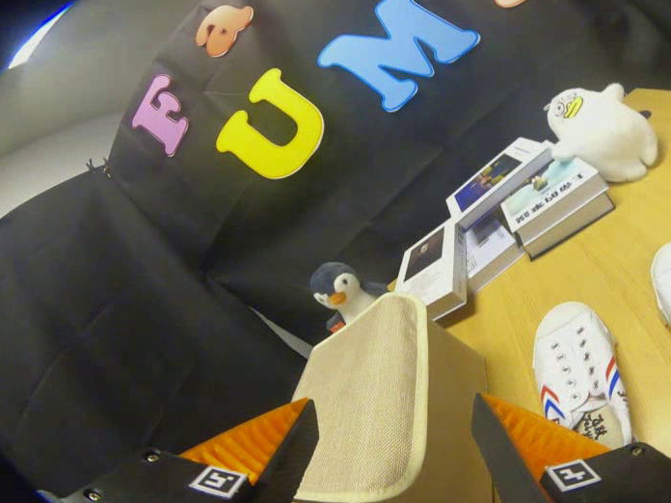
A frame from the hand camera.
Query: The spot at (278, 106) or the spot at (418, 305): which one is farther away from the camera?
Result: the spot at (278, 106)
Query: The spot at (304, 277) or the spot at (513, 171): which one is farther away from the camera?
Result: the spot at (304, 277)
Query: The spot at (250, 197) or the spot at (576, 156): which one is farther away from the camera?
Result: the spot at (250, 197)
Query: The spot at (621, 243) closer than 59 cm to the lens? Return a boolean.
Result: true
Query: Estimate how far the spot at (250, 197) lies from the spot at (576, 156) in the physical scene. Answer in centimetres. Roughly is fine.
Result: 91 cm
